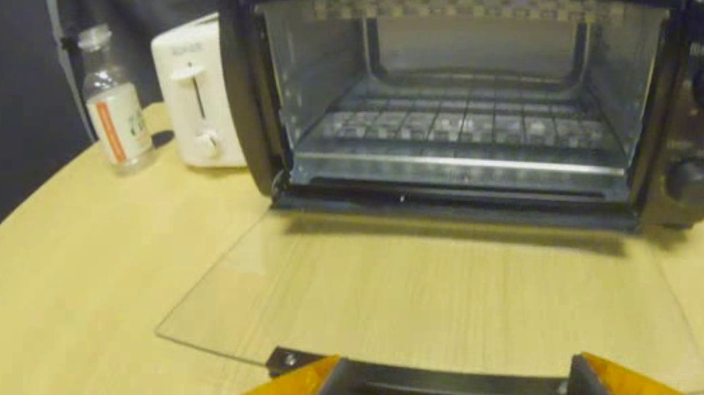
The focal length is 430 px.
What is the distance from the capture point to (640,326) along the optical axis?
0.203 m

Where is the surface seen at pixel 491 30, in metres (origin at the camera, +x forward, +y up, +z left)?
(0.415, 0.209, -0.140)

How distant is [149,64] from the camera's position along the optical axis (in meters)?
0.700

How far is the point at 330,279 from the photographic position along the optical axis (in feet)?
0.945

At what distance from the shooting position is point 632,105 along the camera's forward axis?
0.792 ft

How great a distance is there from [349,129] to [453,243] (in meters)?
0.140

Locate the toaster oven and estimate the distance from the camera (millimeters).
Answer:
(492, 98), 403 millimeters

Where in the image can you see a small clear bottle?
(114, 101)

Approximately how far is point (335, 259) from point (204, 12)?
56.8cm

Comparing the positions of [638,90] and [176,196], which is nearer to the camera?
[638,90]

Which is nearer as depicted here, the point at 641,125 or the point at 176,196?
the point at 641,125

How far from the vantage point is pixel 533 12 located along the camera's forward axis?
0.208m

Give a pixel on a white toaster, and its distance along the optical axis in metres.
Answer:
(197, 91), 0.381 metres

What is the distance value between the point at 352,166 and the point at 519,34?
25.7 cm

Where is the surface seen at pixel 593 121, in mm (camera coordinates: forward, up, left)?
(328, 78, -206)

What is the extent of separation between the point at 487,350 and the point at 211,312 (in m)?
0.177

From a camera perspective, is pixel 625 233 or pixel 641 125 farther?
pixel 625 233

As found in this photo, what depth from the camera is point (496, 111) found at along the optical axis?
0.378 m

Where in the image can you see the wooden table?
[36, 339]

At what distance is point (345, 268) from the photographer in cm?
29.5

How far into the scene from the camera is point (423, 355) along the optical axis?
21.9 cm
